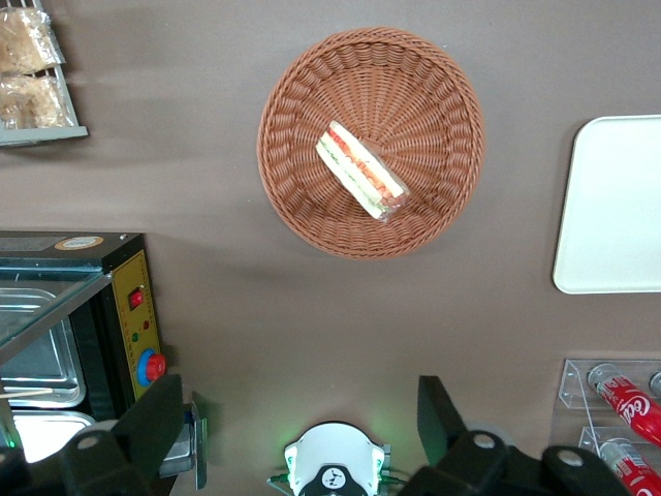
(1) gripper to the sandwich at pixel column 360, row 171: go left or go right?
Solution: Compared with the jaws, the sandwich at pixel column 360, row 171 is off to the right.
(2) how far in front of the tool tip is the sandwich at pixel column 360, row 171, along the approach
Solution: The along-axis distance from the fingertips to the sandwich at pixel column 360, row 171 works out to 13.3 inches.
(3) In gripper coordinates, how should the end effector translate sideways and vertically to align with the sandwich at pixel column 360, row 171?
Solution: The in-plane displacement from the gripper axis to the sandwich at pixel column 360, row 171 amounts to 1.9 inches right and 3.8 inches up.
